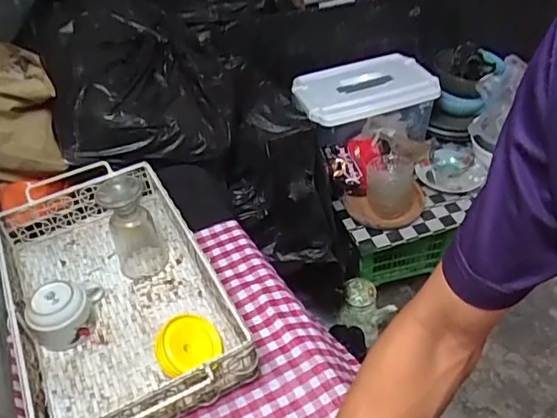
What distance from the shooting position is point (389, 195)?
1237 millimetres

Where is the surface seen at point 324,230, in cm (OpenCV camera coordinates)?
(10.4, 4.8, 116.9)

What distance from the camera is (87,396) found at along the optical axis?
63.5cm

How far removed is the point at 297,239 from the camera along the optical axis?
114.9 centimetres

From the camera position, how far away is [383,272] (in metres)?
1.45

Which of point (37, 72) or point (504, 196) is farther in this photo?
point (37, 72)

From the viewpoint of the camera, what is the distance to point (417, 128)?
4.702ft

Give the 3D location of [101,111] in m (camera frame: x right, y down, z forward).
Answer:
(-0.290, -0.159, 0.839)

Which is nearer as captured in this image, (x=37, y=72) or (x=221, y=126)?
(x=37, y=72)

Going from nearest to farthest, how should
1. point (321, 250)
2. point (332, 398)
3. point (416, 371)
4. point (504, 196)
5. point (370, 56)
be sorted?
1. point (504, 196)
2. point (416, 371)
3. point (332, 398)
4. point (321, 250)
5. point (370, 56)

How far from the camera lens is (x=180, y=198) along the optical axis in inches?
38.16

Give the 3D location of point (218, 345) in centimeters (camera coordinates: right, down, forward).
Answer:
(-7.6, 17.3, 65.0)

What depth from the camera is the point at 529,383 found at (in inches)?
52.72

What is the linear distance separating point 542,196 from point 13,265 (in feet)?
2.30

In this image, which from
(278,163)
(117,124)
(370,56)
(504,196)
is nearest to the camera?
(504,196)

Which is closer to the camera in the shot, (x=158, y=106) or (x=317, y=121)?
(x=158, y=106)

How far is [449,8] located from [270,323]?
113.3 cm

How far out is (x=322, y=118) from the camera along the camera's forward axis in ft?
4.41

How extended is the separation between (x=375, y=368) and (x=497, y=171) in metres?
0.18

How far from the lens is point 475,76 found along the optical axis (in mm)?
1422

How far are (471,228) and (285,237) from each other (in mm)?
786

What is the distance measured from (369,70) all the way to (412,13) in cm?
21.0

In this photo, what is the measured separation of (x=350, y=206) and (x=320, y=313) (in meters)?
0.41
